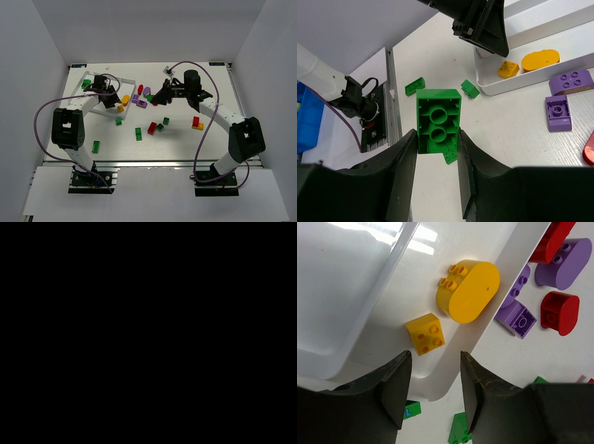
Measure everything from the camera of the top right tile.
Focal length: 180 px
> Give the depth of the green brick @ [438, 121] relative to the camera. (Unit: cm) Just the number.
13.2
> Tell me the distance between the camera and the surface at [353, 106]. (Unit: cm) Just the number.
48.1
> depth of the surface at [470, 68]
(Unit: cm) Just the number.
45.6
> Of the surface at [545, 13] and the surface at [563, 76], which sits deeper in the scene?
surface at [545, 13]
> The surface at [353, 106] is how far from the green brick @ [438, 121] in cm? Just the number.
42.5
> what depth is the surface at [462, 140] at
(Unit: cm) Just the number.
11.7
